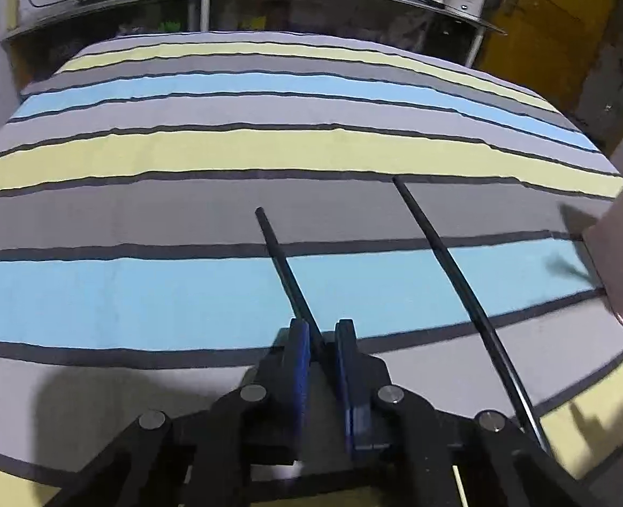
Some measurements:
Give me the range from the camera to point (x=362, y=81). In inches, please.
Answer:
11.3 in
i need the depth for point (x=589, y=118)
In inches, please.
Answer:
90.0 in
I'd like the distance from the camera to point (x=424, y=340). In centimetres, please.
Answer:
13.4 cm
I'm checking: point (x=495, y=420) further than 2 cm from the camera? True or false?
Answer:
true
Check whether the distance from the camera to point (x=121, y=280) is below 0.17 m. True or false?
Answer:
true
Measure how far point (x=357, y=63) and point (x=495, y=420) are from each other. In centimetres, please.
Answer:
36.1 cm
